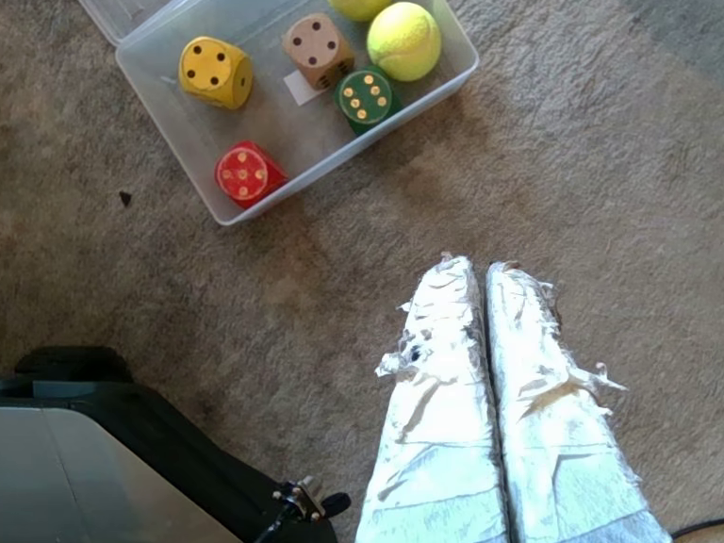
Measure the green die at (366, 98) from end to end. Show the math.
True size ≈ 5.1 cm
Opposite edges: (351, 72), (380, 122)
Size in pixels = √((380 - 351)² + (122 - 72)²) = 58 px
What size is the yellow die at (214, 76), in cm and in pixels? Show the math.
True size ≈ 5.4 cm
Opposite edges: (205, 101), (227, 43)
Size in pixels = √((227 - 205)² + (101 - 43)²) = 62 px
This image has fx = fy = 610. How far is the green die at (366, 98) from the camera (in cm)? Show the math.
Depth = focal length · true size / size in pixels = 610 · 5.1 / 58 = 53.6 cm
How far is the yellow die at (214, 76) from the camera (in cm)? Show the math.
Depth = focal length · true size / size in pixels = 610 · 5.4 / 62 = 53.1 cm
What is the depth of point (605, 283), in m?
0.611
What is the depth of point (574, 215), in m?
0.604
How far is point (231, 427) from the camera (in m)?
0.624
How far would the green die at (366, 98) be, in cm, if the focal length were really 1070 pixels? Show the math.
Depth = focal length · true size / size in pixels = 1070 · 5.1 / 58 = 94.1 cm
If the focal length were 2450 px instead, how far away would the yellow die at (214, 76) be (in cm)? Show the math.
Depth = focal length · true size / size in pixels = 2450 · 5.4 / 62 = 213.4 cm
